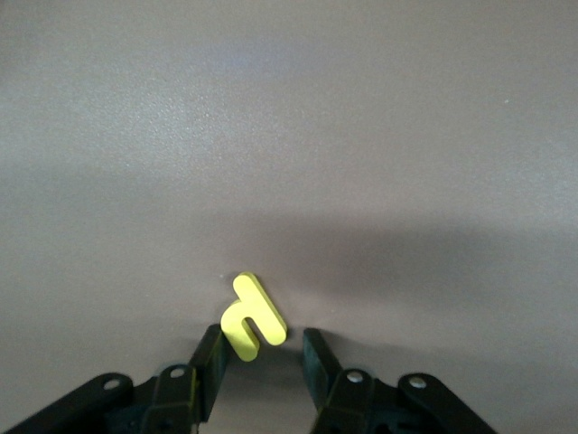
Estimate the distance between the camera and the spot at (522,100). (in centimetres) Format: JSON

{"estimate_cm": 14.1}

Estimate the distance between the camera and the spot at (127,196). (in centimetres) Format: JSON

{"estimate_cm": 15.5}

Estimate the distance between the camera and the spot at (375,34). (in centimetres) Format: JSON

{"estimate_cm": 14.3}

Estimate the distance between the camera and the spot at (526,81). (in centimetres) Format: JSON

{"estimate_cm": 14.0}

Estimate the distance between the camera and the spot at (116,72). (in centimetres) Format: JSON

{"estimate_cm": 15.1}

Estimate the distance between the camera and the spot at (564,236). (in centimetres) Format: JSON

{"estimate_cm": 14.4}

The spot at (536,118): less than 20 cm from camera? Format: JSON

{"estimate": true}

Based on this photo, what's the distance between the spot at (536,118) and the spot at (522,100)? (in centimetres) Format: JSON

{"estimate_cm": 0.9}

